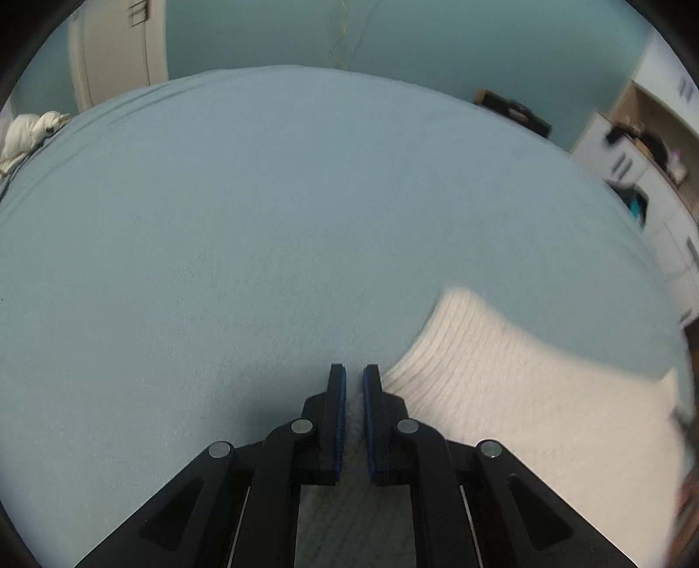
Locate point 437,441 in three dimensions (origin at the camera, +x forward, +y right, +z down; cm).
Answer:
(7.3, 2.5, 4.3)

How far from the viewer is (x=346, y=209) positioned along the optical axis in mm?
167

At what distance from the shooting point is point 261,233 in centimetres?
15.0

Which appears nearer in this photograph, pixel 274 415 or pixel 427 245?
pixel 274 415

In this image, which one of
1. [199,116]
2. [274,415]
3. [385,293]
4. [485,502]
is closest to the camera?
[485,502]

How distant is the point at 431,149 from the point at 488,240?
0.391 ft

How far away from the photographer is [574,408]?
119mm

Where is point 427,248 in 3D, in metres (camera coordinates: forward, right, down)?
(0.160, 0.044, -0.033)

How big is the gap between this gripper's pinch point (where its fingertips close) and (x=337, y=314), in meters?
0.030

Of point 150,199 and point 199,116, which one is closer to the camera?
point 150,199

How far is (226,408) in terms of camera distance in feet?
0.342

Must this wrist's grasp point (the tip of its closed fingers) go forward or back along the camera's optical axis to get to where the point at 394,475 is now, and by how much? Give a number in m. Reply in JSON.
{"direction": "back", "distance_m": 0.062}

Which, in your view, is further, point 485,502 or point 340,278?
point 340,278

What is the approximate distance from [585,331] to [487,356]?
10.6 cm

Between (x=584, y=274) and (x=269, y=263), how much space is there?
0.262 metres

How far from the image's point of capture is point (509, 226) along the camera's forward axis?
0.187 meters

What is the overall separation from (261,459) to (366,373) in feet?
0.196

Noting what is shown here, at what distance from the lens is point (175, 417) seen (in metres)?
0.097

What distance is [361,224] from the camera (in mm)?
162

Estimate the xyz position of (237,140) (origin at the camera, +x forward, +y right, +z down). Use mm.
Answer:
(198, -109, -148)

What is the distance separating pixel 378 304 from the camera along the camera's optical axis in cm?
13.8

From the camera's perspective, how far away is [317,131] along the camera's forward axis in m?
0.216

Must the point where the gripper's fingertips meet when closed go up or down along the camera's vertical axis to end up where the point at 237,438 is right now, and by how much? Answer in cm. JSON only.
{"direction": "down", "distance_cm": 2.5}

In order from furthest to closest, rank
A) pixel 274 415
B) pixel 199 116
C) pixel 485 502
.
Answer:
pixel 199 116 → pixel 274 415 → pixel 485 502

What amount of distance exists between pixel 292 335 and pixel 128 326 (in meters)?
0.098

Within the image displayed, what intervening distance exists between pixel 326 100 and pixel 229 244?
243 millimetres

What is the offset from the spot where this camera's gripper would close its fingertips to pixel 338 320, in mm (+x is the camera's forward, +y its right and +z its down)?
(1, -8, -26)
